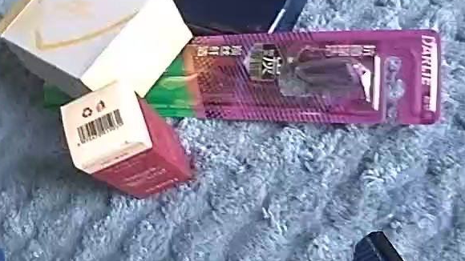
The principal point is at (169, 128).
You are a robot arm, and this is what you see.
Measured from the camera, what are the coordinates of the magenta packet along x right, y down, z forward? Please use cm.
(9.2, -1.8, 22.2)

